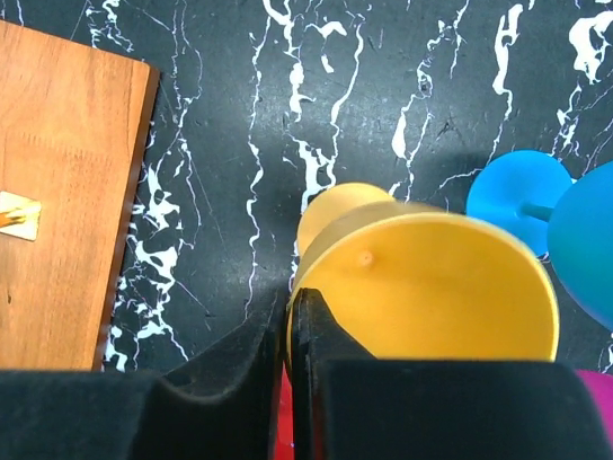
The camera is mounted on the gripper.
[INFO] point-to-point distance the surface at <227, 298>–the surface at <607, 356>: 27.9 centimeters
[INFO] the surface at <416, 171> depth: 28.6 centimeters
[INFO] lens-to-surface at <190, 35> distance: 26.8 centimeters
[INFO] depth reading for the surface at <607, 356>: 31.5 centimeters
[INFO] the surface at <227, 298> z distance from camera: 29.9 centimeters
